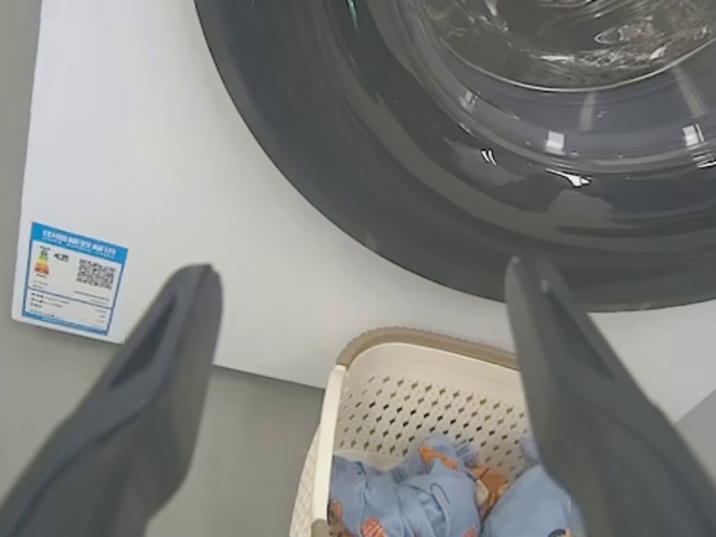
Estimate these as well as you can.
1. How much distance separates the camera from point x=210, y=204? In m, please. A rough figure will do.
The depth of point x=210, y=204 is 0.47 m.
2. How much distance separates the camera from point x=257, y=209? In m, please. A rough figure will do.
The depth of point x=257, y=209 is 0.48 m.
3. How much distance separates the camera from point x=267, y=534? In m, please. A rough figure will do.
The depth of point x=267, y=534 is 0.56 m.
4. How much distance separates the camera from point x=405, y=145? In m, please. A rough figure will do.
The depth of point x=405, y=145 is 0.41 m.
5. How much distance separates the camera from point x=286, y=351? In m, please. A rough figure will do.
The depth of point x=286, y=351 is 0.59 m.
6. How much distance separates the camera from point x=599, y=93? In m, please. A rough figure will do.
The depth of point x=599, y=93 is 0.46 m.
